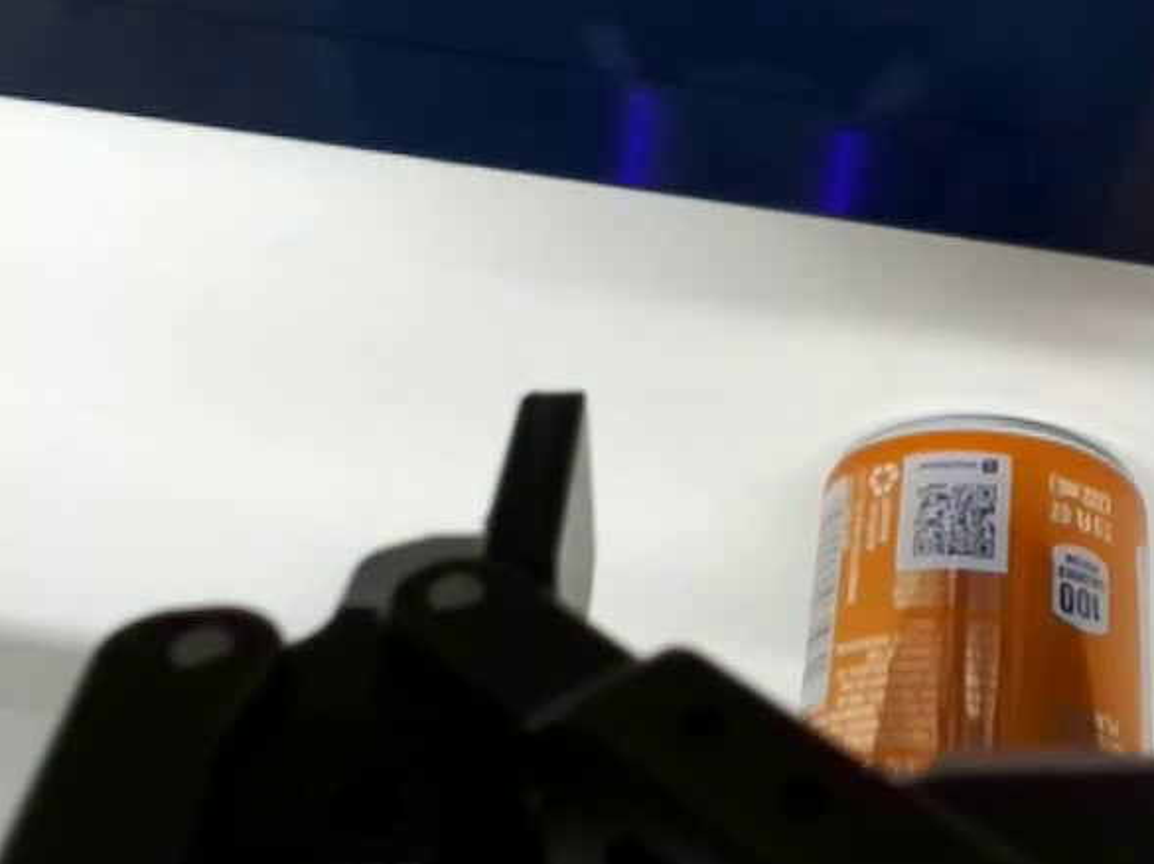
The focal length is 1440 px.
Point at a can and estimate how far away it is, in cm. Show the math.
Position in the image: (981, 600)
Edge pixels: (814, 595), (1146, 592)
Size in pixels = √((1146 − 814)² + (595 − 592)²) = 332 px
Actual size ≈ 5.4 cm
Depth = focal length × actual size / size in pixels = 1440 × 5.4 / 332 = 23.4 cm
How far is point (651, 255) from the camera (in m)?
0.22
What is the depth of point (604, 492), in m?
0.29
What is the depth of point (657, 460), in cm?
27.3
